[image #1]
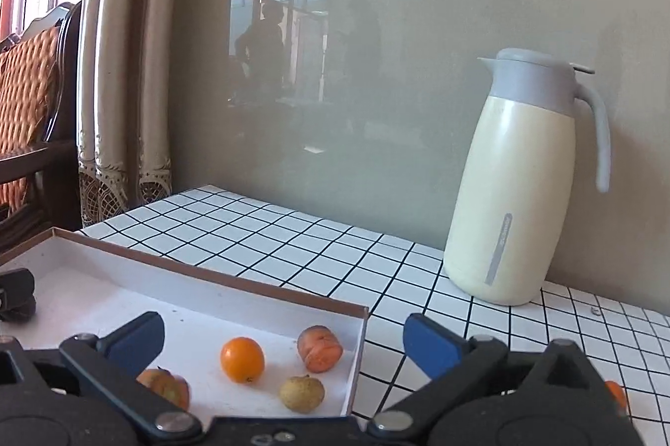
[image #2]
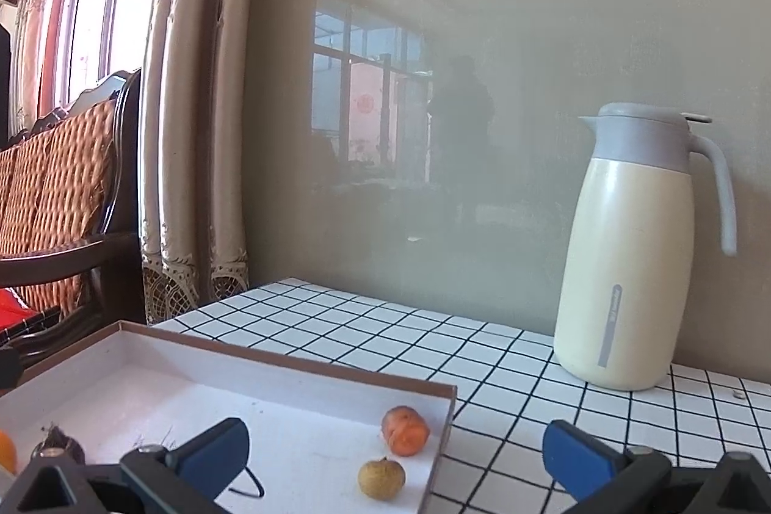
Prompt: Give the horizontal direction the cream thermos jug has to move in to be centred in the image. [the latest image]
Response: Left.

